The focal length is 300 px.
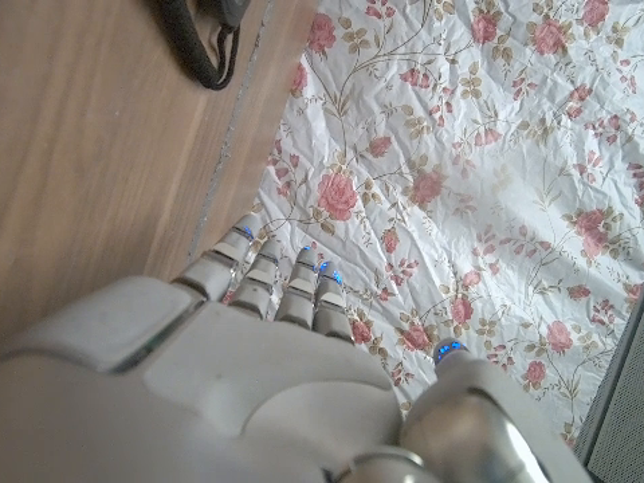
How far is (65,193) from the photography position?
4.77 inches

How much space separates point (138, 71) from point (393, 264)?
500 mm

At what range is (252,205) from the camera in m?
0.538

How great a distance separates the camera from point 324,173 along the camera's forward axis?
560mm

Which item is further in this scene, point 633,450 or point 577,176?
point 633,450

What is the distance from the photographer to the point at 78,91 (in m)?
0.113

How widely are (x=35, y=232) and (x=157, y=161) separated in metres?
0.079

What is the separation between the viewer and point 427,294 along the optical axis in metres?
0.580

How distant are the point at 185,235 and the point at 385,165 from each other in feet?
1.334

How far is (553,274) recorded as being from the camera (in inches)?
23.75

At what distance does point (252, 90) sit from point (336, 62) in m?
0.291

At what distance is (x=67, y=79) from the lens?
10.7 centimetres

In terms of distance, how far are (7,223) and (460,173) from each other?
607 millimetres

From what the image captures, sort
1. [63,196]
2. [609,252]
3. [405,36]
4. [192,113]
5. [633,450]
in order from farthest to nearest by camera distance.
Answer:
[633,450] → [609,252] → [405,36] → [192,113] → [63,196]

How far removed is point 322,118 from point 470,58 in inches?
11.28

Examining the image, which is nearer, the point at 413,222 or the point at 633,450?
the point at 413,222

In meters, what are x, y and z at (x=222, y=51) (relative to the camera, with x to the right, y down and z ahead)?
(-0.066, -0.117, 0.206)

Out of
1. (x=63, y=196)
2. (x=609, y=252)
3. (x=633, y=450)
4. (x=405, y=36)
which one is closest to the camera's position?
(x=63, y=196)

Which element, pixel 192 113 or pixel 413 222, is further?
pixel 413 222

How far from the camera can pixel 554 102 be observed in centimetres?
56.2

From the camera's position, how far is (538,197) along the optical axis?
58.6cm

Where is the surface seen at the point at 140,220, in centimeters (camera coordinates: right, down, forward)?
(-10.9, -1.1, 18.3)

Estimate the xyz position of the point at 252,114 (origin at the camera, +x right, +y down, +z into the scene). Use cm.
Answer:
(-7.8, -13.3, 34.8)
